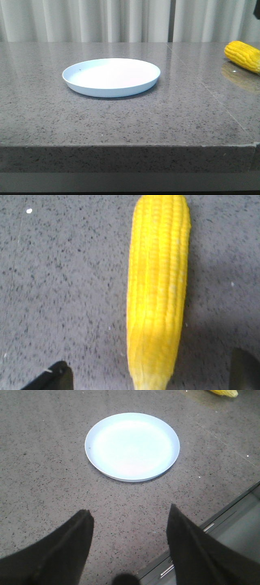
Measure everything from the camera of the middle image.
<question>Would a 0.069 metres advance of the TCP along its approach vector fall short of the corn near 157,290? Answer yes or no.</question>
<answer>yes</answer>
